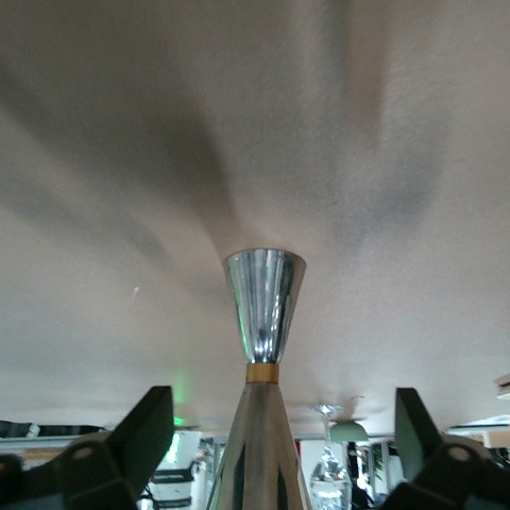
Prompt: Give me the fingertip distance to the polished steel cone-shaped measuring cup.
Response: Measured at the fingertips, my distance to the polished steel cone-shaped measuring cup is 2.4 centimeters.

